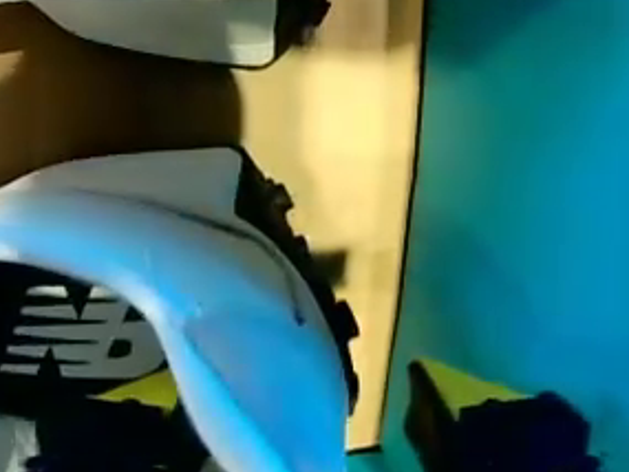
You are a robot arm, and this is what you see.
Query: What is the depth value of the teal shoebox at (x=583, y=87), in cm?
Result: 10 centimeters.
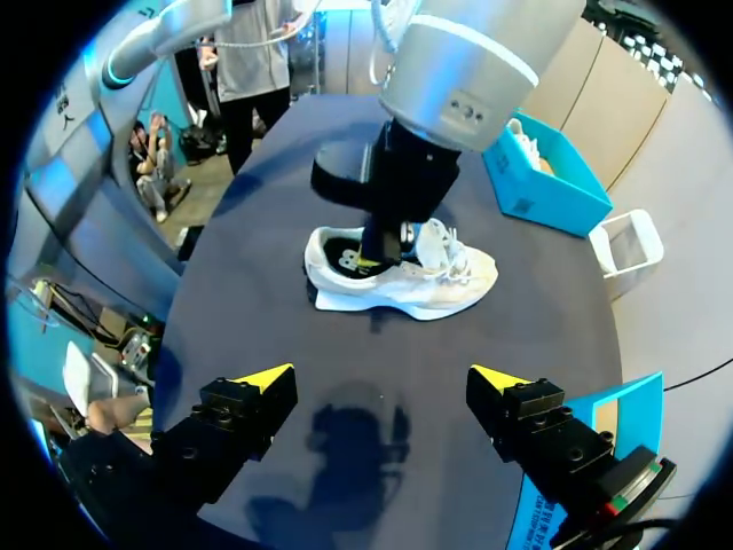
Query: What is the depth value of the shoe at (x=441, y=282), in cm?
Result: 31 centimeters.
